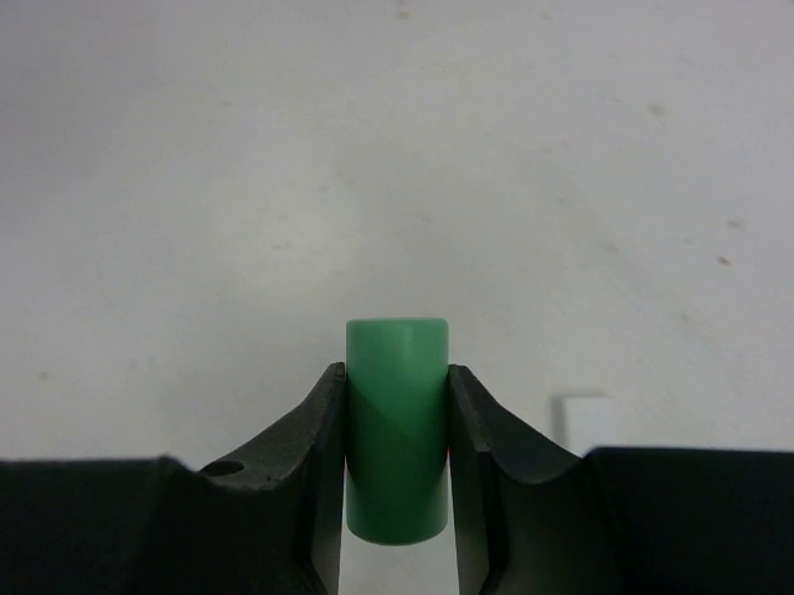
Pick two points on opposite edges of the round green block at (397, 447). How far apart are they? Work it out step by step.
Real span ≈ 5.8 cm
Endpoints: (397, 319), (397, 544)
Span in the image = 544 - 319 = 225 px
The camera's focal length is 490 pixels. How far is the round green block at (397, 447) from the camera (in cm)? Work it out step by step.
Distance from the camera = focal length · real span / span in the image = 490 · 5.8 / 225 = 12.6 cm
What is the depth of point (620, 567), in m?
0.033
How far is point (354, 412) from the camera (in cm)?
12.1
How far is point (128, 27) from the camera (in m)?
0.318
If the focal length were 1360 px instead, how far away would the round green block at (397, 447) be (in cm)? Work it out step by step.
Distance from the camera = focal length · real span / span in the image = 1360 · 5.8 / 225 = 35.1 cm
